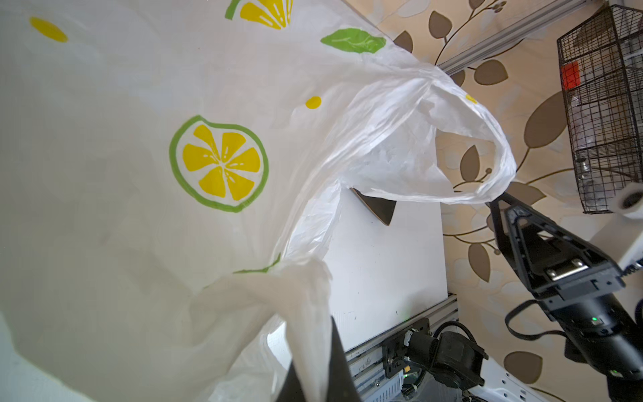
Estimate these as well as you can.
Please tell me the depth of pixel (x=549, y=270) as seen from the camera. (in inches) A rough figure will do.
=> Looks like 8 in.
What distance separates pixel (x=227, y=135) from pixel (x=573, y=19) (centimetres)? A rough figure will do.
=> Around 89 cm, point to point.
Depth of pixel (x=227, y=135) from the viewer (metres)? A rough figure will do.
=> About 0.18 m.
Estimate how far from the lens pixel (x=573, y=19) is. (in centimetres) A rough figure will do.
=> Roughly 56 cm from the viewpoint.
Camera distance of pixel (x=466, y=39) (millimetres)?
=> Around 680 mm.
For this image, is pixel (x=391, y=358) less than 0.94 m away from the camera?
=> Yep.
